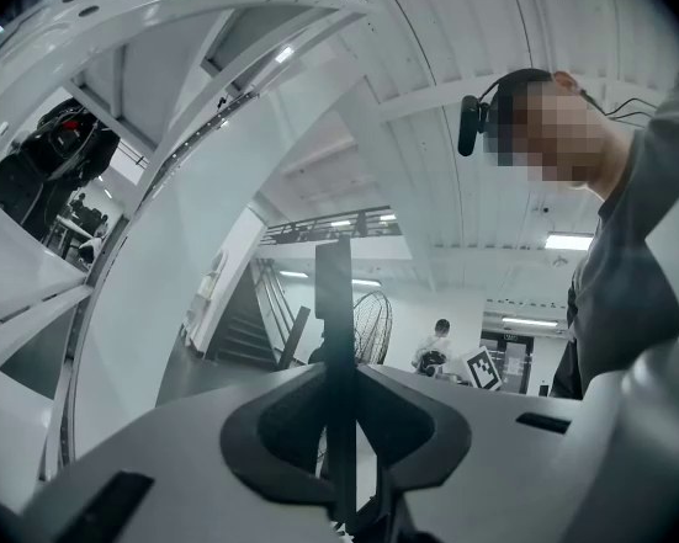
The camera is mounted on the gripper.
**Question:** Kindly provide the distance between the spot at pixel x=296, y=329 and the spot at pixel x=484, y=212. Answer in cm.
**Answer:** 339.2 cm

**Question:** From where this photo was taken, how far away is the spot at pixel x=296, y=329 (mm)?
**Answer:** 3327 mm

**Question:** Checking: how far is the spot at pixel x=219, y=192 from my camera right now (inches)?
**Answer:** 17.6 in

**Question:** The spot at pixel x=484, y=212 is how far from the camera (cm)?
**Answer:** 174.8 cm

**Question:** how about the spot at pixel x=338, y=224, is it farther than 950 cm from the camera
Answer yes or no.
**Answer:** no

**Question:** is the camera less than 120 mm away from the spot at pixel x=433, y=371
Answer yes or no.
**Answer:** no

